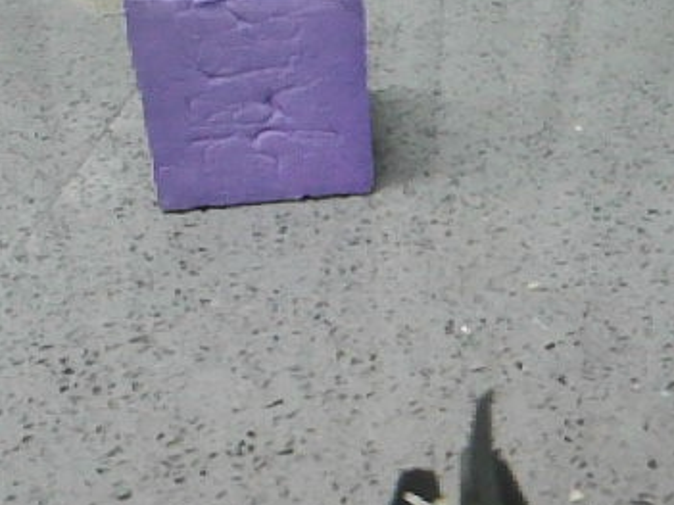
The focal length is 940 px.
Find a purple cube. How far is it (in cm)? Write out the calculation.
Pixel: (242, 14)
Edges: (136, 70), (366, 50)
Size in pixels = √((366 - 136)² + (70 - 50)²) = 231 px
Actual size ≈ 5.7 cm
Depth = focal length · actual size / size in pixels = 940 · 5.7 / 231 = 23.2 cm
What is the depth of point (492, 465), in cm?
10.6
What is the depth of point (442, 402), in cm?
20.0
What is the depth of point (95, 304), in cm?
22.7
